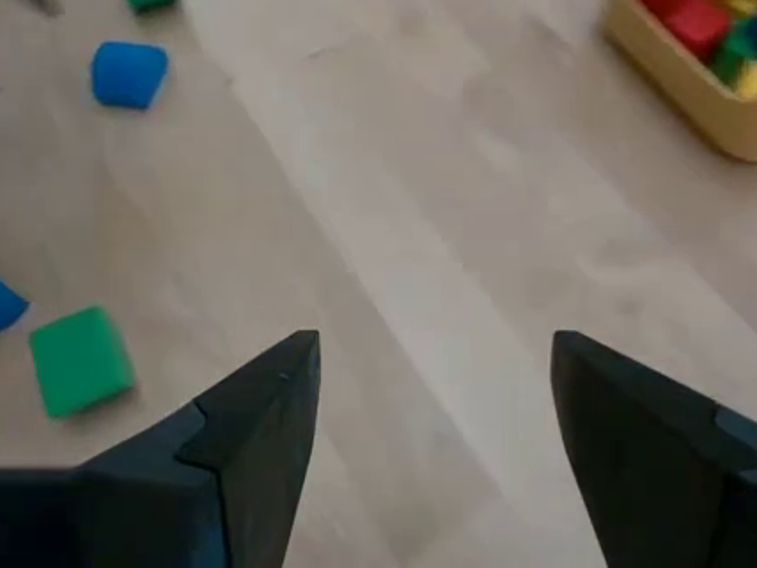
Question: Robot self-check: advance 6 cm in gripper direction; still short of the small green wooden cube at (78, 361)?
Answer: Yes.

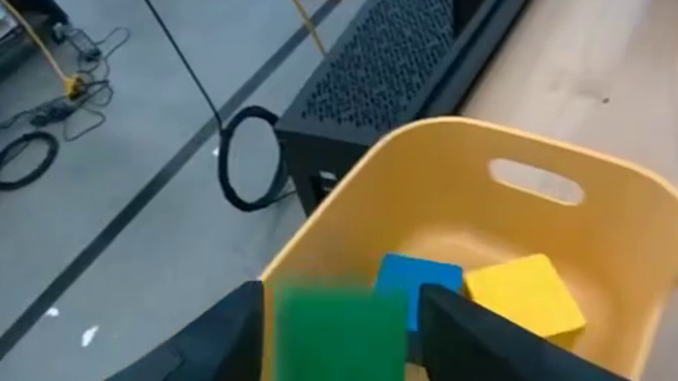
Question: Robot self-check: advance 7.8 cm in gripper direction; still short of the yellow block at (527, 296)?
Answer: No.

